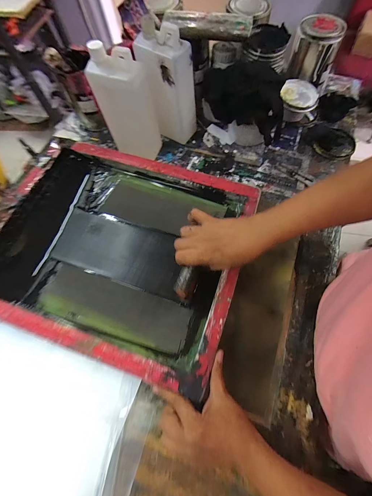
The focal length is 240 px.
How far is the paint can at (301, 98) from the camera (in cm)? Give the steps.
Edge pixels: (297, 79), (297, 122)
Actual size ≈ 11.0 cm
Size in pixels = 122 − 79 = 43 px
Distance = focal length × actual size / size in pixels = 240 × 11.0 / 43 = 61.4 cm
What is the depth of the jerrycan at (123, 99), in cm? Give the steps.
Edge pixels: (100, 41), (151, 159)
Actual size ≈ 27.3 cm
Size in pixels = √((151 − 100)² + (159 − 41)²) = 129 px
Distance = focal length × actual size / size in pixels = 240 × 27.3 / 129 = 50.8 cm
